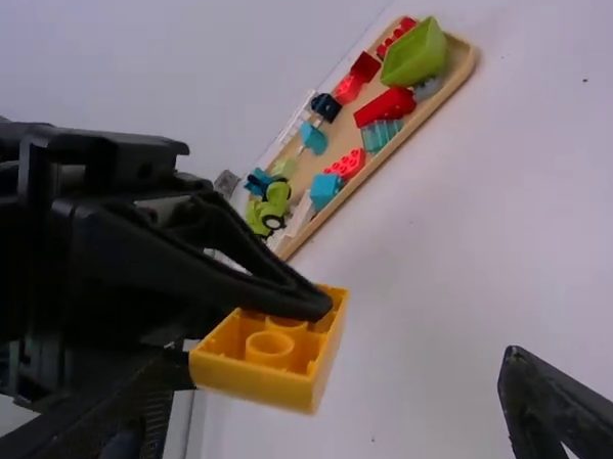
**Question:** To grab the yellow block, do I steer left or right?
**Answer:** left

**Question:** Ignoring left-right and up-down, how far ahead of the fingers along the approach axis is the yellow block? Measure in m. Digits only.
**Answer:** 0.005

